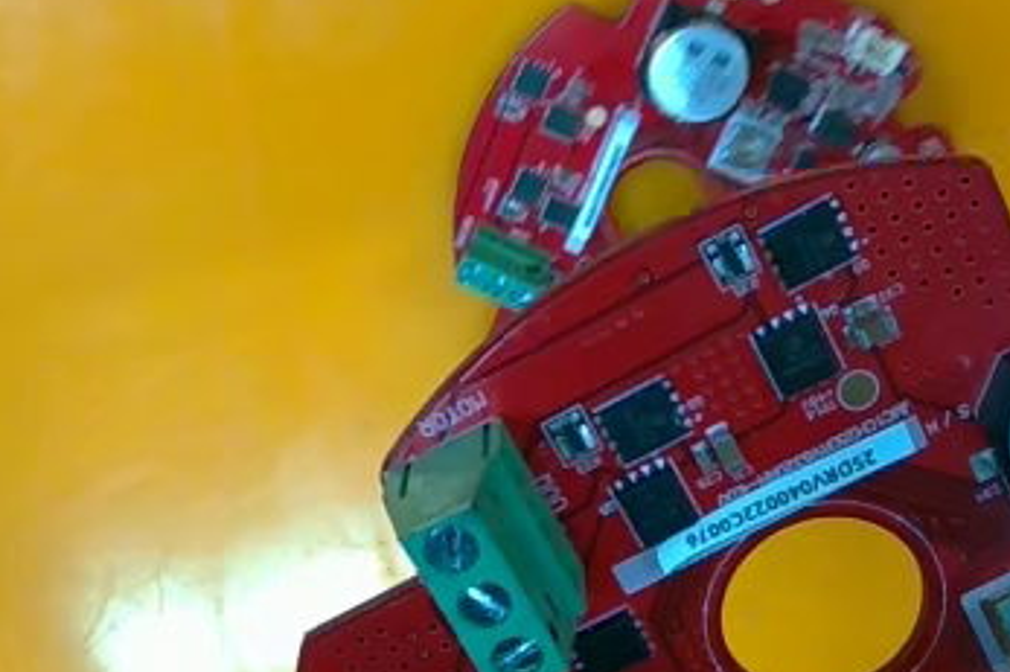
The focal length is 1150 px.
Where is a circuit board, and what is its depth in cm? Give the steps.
Pixel: (737, 74)
Endpoints: (457, 178), (885, 20)
Span in the image = √((885 - 457)² + (178 - 20)²) = 456 px
Actual span ≈ 8.0 cm
Depth = focal length · actual span / span in the image = 1150 · 8.0 / 456 = 20.2 cm
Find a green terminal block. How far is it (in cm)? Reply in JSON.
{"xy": [499, 269], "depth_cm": 20.4}
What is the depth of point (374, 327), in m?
0.23
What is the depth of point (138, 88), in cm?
20.4
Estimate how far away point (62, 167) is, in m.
0.21
